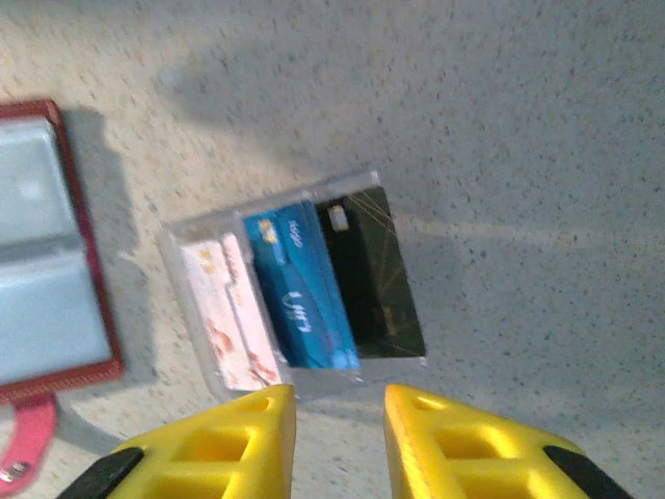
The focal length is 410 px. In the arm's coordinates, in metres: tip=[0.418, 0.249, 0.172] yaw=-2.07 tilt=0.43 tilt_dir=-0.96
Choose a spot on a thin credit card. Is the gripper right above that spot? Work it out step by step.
Thin credit card: pixel (292, 259)
Spot straight below the gripper: (293, 304)
Offset right in the image ≈ -0.001 m
Offset up in the image ≈ 0.023 m
Image right, in the arm's axes = (cos(yaw), sin(yaw)) = (cos(-2.07), sin(-2.07)) = (-0.479, -0.878)
Image up, in the arm's axes = (-sin(yaw), cos(yaw)) = (0.878, -0.479)
Move = offset right · image right + offset up · image up = -0.001 · (-0.479, -0.878) + 0.023 · (0.878, -0.479) = (0.021, -0.010) m
Goal = tip + move = (0.418, 0.249) + (0.021, -0.010) = (0.439, 0.239) m
Length of the move = √(0.021² + (-0.010)²) = 0.023 m
Lined up (within 0.02 m)? 0.023 ≥ 0.02, so no
